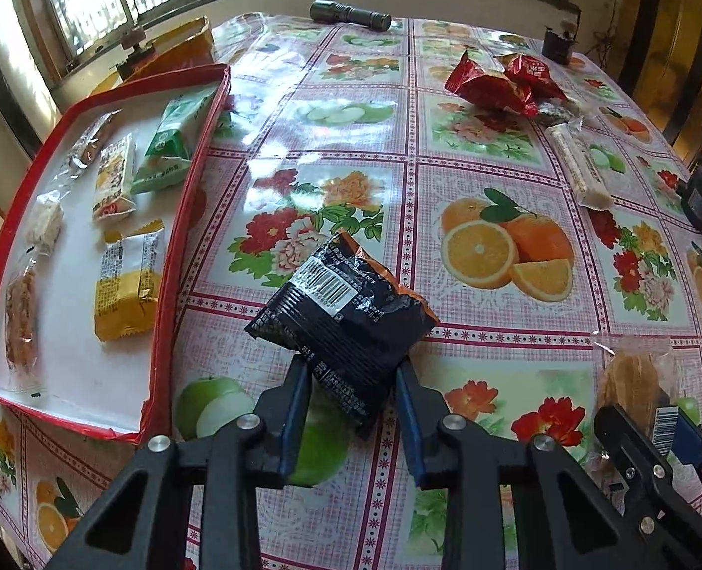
> Tell me the distance from the viewpoint to pixel (449,318).
Options: 8.0 centimetres | 14.1 centimetres
14.1 centimetres
> does pixel (477,308) sit further than 30 centimetres away from the lens
Options: Yes | No
No
> What's the camera's distance to pixel (117,398)?
Options: 11.9 centimetres | 6.3 centimetres
11.9 centimetres
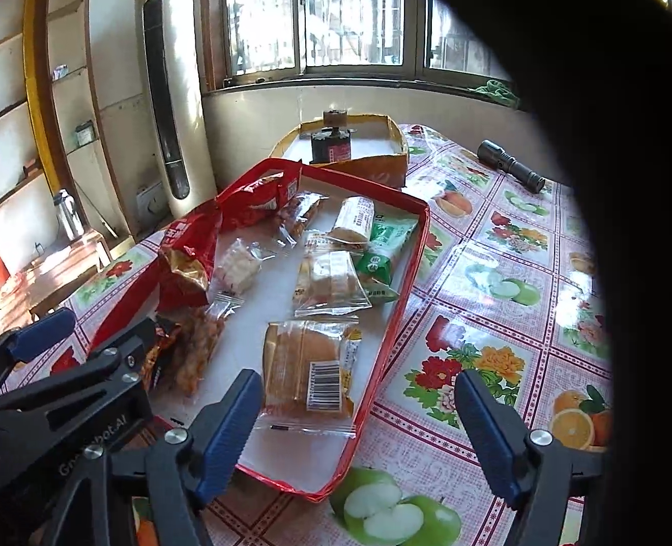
> Tell me the distance from the viewpoint to pixel (328,378).
Options: 23.9 centimetres | 16.6 centimetres
16.6 centimetres
> does pixel (151,133) sit further than 110 centimetres away from the lens
Options: Yes | No
Yes
> What's the camera's distance to pixel (360,249)?
Options: 3.5 centimetres | 6.9 centimetres | 26.1 centimetres | 13.4 centimetres
26.1 centimetres
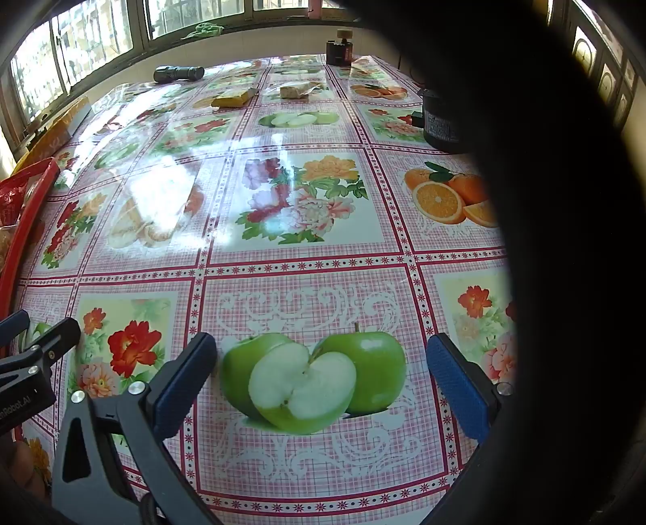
> Tell me the distance from the viewpoint to pixel (428,354).
Options: 36.9 centimetres | 19.5 centimetres | 5.4 centimetres | 10.3 centimetres
10.3 centimetres
> does pixel (356,328) sit further than 26 centimetres away from the lens
Options: No | Yes
No
> What's the camera's distance to pixel (207,276)?
Options: 1.3 centimetres | 6.0 centimetres | 2.8 centimetres | 12.9 centimetres
12.9 centimetres
